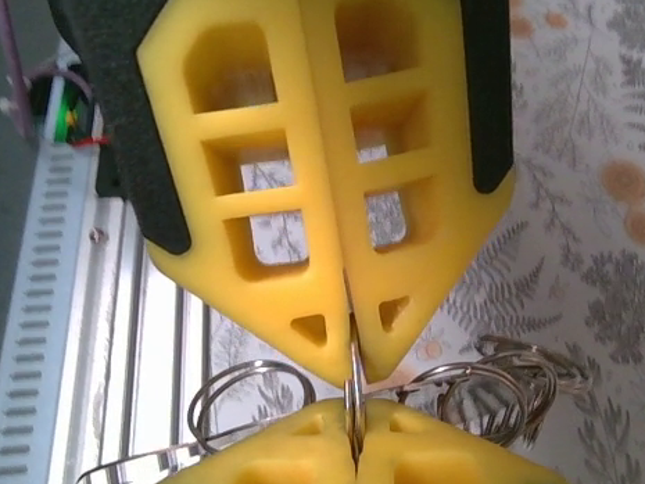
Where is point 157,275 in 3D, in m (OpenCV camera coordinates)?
(-0.113, 0.023, 0.379)

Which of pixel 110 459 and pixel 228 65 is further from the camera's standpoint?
pixel 110 459

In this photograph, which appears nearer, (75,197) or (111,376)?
(111,376)

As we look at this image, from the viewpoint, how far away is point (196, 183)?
0.229 feet

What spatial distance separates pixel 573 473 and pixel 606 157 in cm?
24.2

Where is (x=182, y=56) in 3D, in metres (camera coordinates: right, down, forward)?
(-0.017, -0.022, 0.064)

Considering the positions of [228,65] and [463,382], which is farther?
[463,382]

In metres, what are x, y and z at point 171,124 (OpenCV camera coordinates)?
(-0.018, -0.014, 0.067)

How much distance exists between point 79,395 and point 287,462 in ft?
1.038

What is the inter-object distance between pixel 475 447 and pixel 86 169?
0.403 metres

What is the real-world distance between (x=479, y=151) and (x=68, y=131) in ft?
1.392

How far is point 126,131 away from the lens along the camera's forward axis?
67mm

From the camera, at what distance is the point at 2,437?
1.099ft

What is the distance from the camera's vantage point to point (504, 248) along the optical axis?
1.272 feet

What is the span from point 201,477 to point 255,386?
0.941ft

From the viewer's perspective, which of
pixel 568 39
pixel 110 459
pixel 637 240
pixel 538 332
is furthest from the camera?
pixel 568 39

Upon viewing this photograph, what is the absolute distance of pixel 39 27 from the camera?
47.7cm

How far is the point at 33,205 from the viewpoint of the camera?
40.1cm

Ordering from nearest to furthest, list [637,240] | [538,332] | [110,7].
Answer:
[110,7] < [538,332] < [637,240]

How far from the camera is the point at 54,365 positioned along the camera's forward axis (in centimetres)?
35.3

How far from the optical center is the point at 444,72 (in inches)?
2.65

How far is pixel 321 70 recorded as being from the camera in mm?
66

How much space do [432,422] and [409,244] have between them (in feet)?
0.088
